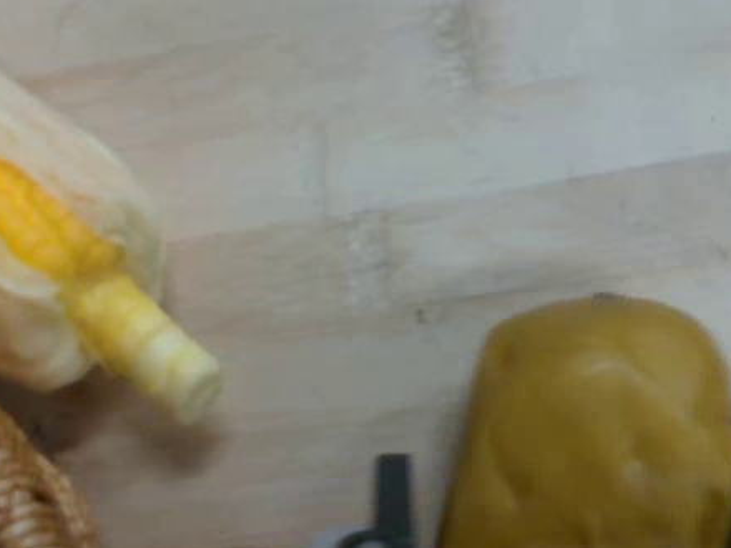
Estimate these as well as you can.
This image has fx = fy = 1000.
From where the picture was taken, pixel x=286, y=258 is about 239 millimetres away.
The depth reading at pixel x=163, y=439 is 238 millimetres.
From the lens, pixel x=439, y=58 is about 240 millimetres away.
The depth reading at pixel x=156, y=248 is 221 millimetres.
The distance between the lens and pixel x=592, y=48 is 233 millimetres.
